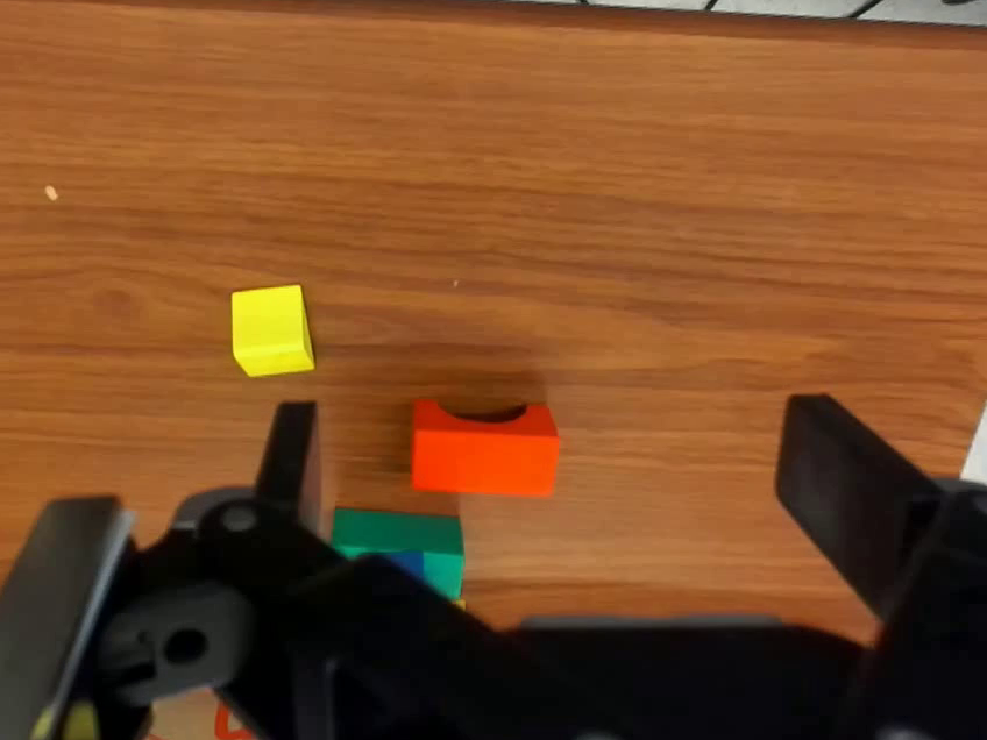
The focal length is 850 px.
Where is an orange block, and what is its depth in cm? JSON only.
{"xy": [484, 454], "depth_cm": 34.5}
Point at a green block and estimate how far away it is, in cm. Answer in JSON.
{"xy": [366, 529], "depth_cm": 38.1}
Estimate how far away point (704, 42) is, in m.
0.318
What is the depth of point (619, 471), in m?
0.388
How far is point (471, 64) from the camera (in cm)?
32.2
